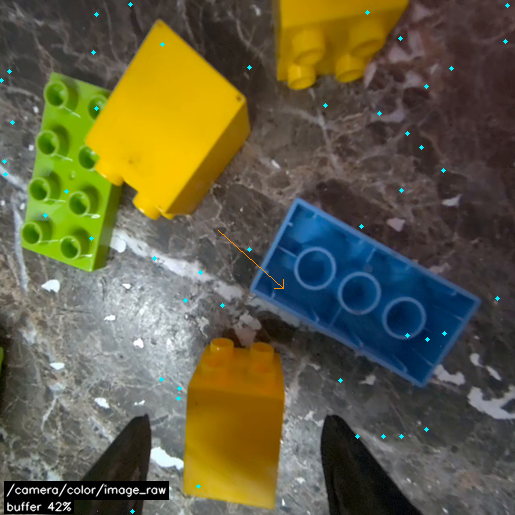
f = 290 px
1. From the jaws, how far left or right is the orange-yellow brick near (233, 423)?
0.1 cm to the right.
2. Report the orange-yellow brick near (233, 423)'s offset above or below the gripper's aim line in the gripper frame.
0.3 cm up.
